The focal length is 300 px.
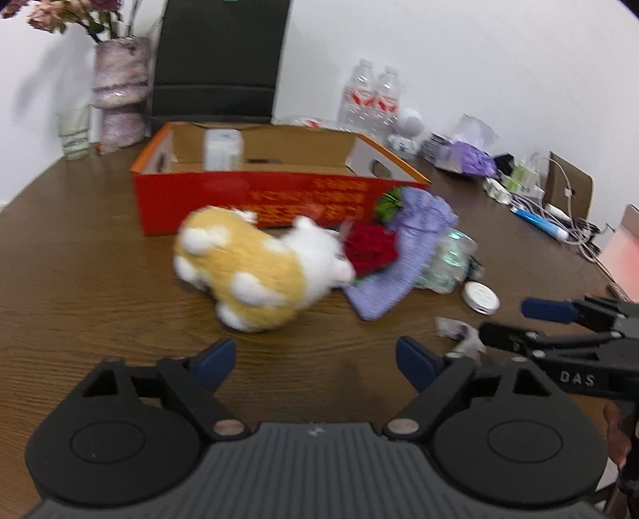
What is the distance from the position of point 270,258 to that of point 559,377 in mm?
190

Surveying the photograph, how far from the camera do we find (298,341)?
213 mm

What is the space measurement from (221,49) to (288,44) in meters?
0.186

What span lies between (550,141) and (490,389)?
1283 mm

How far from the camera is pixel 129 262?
0.244 metres

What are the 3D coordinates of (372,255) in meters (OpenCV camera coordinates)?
(0.048, -0.011, 0.260)

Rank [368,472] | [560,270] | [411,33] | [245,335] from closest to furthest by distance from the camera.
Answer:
[368,472], [245,335], [560,270], [411,33]

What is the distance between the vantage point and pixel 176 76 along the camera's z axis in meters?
0.443

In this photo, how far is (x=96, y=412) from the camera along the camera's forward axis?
0.175ft

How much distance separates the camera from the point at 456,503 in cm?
3.5

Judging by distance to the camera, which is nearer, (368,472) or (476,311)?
(368,472)

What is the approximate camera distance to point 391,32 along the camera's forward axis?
0.557m

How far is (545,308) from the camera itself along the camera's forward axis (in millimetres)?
192

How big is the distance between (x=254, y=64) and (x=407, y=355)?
574mm

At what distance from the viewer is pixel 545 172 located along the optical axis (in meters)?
0.822

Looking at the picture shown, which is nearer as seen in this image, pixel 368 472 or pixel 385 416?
pixel 368 472

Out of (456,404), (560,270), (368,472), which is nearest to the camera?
(368,472)

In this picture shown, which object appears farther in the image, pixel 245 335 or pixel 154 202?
pixel 154 202

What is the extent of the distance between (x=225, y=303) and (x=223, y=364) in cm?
6.9

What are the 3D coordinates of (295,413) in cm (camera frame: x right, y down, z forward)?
(-1.3, 9.0, 16.8)

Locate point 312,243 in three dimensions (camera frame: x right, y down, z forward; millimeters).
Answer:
(-4, -19, 231)

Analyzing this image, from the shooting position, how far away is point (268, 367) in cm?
19.1

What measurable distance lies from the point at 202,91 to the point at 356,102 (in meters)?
0.352
